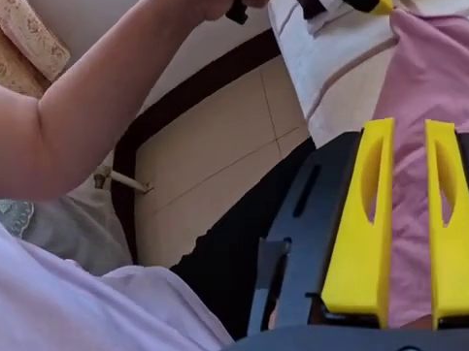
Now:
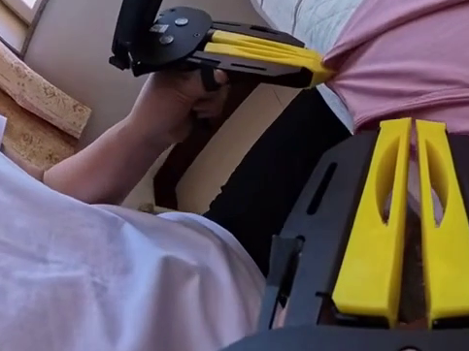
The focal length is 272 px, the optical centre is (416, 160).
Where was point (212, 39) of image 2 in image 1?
moved
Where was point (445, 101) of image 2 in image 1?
out of view
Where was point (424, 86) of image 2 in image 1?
out of view
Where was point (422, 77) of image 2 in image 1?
out of view
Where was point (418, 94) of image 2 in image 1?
hidden
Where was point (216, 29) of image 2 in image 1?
moved
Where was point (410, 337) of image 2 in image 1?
on the gripper
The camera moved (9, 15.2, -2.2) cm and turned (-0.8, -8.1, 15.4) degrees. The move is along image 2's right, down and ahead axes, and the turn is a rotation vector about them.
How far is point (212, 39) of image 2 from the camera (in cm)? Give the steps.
In image 1: it moved, so can't triangulate
Depth by eye ≈ 18.6 cm
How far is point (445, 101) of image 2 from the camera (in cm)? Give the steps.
In image 1: out of view, so can't triangulate
Depth by eye ≈ 19.5 cm
